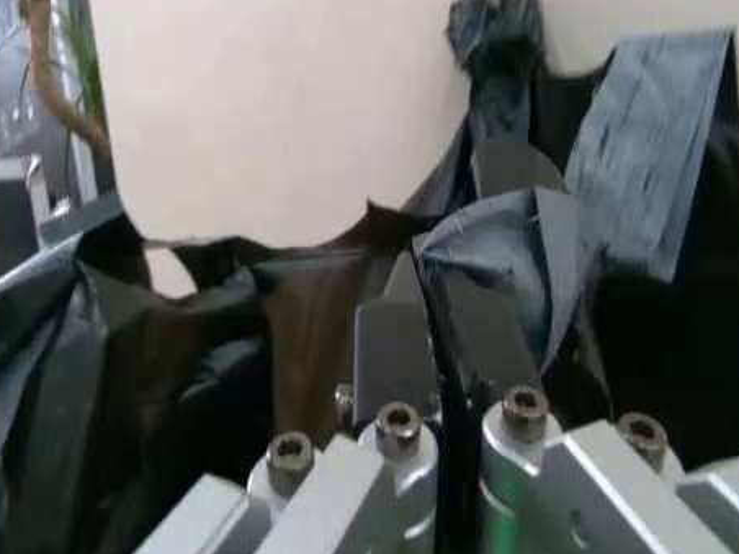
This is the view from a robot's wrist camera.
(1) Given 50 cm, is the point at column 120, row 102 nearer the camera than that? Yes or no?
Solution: no
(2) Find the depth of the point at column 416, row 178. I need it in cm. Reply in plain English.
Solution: I'd estimate 49.0 cm.
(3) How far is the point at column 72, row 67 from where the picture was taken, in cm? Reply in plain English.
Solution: Looks like 117.5 cm.
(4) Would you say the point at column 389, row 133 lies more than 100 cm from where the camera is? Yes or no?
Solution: no
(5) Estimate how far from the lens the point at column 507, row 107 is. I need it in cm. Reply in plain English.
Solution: Depth: 39.3 cm.
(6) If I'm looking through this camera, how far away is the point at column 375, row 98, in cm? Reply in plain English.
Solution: The depth is 50.8 cm.
